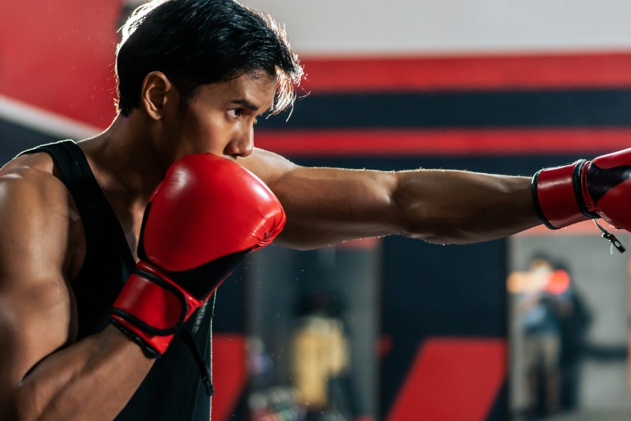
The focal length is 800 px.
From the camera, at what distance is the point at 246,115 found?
149 centimetres

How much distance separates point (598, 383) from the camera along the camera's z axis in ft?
13.6

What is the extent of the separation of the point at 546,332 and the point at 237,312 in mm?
1670

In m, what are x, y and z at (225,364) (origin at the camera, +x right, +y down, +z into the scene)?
(-0.51, 0.86, 4.54)

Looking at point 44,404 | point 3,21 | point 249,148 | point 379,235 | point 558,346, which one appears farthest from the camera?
point 558,346

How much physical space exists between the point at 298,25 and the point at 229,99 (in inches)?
133

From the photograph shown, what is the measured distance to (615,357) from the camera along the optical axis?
4.16 metres

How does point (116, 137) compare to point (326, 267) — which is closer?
point (116, 137)

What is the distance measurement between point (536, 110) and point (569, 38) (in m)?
0.45

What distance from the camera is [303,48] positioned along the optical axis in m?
4.68

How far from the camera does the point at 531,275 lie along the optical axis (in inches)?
167

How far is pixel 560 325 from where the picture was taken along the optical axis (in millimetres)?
4178

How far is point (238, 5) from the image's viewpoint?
1538 mm

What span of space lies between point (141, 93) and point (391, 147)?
124 inches

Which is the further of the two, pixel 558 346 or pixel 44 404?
pixel 558 346

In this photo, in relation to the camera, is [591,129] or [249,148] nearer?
[249,148]

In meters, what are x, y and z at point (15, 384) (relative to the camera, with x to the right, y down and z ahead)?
(-0.43, 0.25, 1.15)

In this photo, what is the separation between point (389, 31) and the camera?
4.61 meters

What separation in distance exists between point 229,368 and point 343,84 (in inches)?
68.7

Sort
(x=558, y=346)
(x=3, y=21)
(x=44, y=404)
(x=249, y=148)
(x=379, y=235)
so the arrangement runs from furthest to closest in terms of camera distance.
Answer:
(x=558, y=346) → (x=3, y=21) → (x=379, y=235) → (x=249, y=148) → (x=44, y=404)

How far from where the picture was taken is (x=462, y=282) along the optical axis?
436 centimetres

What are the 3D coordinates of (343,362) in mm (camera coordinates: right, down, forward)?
(151, 812, 4349)

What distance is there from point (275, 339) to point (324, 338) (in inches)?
11.3
